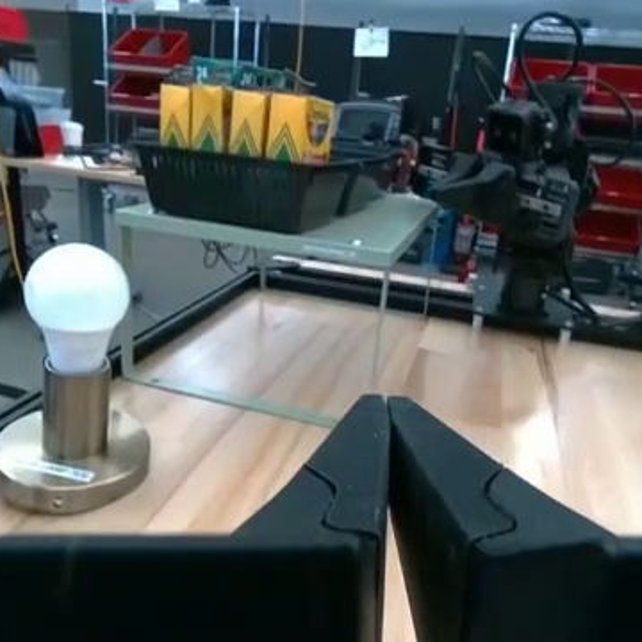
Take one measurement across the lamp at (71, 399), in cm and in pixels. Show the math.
Physical size ≈ 16.0 cm
Endpoints: (71, 245), (71, 512)
Size in the image = 512 - 245 = 267 px
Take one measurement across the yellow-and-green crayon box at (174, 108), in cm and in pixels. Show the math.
Physical size ≈ 4.5 cm
Endpoints: (174, 84), (174, 147)
Size in the image = 147 - 84 = 63 px
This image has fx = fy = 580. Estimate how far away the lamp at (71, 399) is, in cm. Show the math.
Depth = focal length * physical size / size in the image = 580 * 16.0 / 267 = 34.8 cm
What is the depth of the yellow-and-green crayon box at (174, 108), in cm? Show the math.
Depth = focal length * physical size / size in the image = 580 * 4.5 / 63 = 41.4 cm
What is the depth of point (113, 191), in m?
2.749
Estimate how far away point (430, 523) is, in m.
0.073
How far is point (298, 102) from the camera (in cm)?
40.8
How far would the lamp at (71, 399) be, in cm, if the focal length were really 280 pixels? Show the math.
Depth = focal length * physical size / size in the image = 280 * 16.0 / 267 = 16.8 cm
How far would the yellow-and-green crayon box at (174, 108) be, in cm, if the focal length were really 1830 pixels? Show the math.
Depth = focal length * physical size / size in the image = 1830 * 4.5 / 63 = 130.7 cm
